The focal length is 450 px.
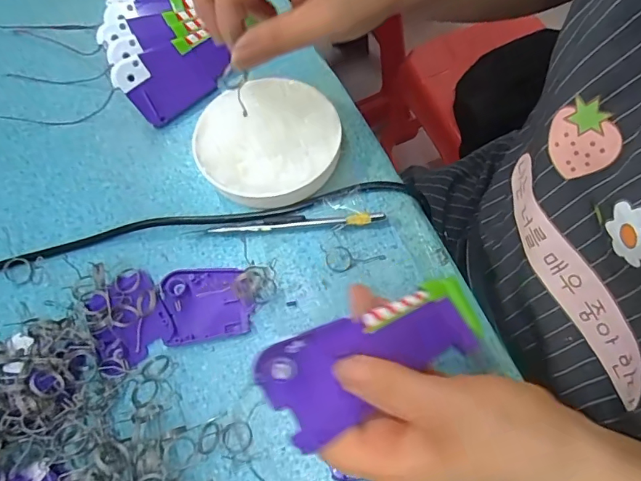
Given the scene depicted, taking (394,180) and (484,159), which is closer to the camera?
(394,180)

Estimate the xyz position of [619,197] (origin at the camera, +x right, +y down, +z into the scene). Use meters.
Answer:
(0.154, -0.022, 0.222)

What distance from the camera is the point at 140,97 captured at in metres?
0.363

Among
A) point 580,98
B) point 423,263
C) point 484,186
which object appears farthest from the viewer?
point 484,186

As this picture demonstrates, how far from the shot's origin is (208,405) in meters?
0.291

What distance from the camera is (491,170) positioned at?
479 mm

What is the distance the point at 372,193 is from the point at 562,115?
137mm

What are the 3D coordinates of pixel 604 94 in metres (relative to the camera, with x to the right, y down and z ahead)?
(0.148, -0.076, 0.225)

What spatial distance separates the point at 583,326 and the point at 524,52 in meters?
0.524

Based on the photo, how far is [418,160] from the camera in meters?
1.189

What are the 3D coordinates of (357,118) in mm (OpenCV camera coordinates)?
(31, -100, 369)

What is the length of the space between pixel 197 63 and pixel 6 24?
8.26 inches

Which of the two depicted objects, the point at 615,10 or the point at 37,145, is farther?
the point at 37,145

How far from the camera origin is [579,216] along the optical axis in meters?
0.256

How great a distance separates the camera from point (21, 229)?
13.97 inches

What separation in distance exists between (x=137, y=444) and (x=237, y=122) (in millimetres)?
228

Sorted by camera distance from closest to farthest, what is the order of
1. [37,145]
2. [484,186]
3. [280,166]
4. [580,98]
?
[580,98], [280,166], [37,145], [484,186]

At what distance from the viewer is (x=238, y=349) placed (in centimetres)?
30.3

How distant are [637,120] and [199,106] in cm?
31.4

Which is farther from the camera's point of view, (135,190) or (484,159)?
(484,159)

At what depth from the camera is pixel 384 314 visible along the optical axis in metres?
0.238

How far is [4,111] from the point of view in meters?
0.397

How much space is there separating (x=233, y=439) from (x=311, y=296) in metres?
0.101
